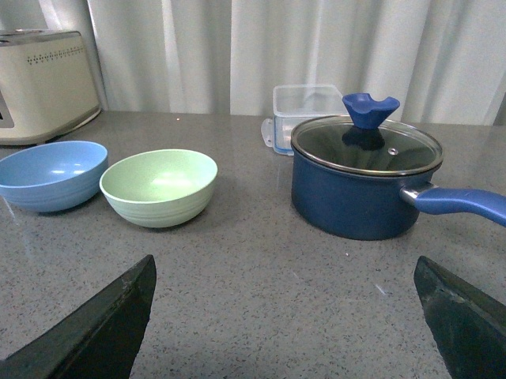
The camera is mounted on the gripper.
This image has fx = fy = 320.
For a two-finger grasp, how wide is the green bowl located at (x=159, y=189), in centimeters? I'd estimate 12.2 cm.
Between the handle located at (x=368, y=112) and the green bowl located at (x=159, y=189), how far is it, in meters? 0.272 m
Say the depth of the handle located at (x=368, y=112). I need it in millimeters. 324 mm or so.
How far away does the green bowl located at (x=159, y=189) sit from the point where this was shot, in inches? It's 16.5 in away.
